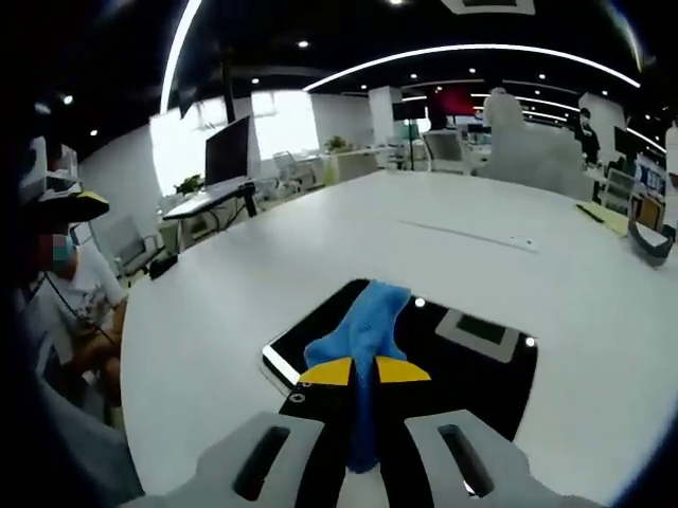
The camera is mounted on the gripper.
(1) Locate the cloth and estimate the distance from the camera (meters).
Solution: (362, 328), 0.12 m
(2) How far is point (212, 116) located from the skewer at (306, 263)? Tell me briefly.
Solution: I'd need a view that shows the skewer, and this one doesn't.
